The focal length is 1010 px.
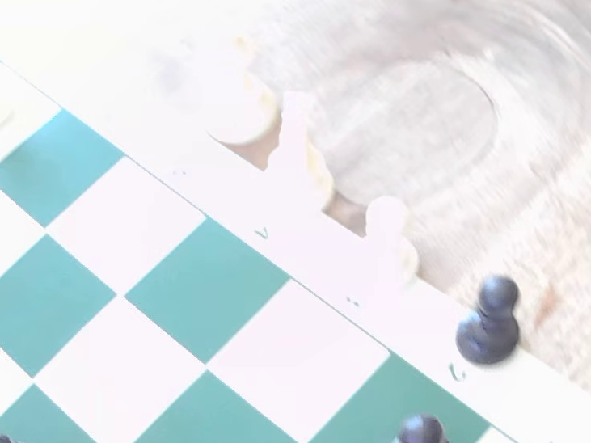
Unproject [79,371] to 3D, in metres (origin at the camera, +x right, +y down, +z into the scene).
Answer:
(-0.061, 0.042, 0.276)

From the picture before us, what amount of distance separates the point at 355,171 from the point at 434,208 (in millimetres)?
27

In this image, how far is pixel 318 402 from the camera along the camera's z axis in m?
0.27

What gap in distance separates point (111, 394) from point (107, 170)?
74mm

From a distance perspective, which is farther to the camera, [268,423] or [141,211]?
[141,211]

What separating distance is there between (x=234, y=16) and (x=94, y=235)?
0.09 m

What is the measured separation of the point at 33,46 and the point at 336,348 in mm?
156

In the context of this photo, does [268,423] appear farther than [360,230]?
No

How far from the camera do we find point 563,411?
0.850ft

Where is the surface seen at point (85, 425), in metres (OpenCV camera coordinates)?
(-0.058, 0.057, 0.269)

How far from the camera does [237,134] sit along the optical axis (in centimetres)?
31.2

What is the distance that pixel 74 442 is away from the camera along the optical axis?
0.27 metres

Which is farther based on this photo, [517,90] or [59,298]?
[517,90]

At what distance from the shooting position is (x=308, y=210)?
295mm

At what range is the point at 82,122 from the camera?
1.046ft

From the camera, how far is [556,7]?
1.076 feet

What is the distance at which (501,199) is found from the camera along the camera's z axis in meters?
0.29

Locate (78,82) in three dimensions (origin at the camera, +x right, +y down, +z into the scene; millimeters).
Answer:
(-73, -48, 327)

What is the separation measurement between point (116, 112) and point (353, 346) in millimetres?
112

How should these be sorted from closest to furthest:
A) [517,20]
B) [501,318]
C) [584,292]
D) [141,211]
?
1. [501,318]
2. [584,292]
3. [141,211]
4. [517,20]

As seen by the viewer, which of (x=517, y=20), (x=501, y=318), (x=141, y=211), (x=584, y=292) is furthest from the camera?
(x=517, y=20)

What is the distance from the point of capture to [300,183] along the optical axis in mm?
300

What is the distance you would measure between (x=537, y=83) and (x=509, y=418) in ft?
0.37
